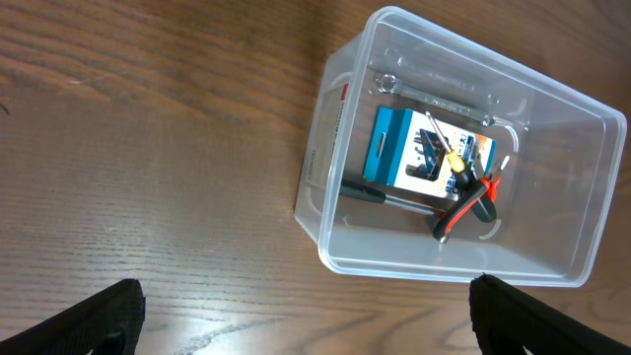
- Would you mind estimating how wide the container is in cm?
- Something like 18.6 cm.
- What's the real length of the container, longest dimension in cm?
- About 31.6 cm, I think.
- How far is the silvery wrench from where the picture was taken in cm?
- 32.9 cm from the camera.
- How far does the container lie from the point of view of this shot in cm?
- 37.1 cm, roughly.
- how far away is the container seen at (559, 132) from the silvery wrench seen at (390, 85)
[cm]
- About 21.6 cm.
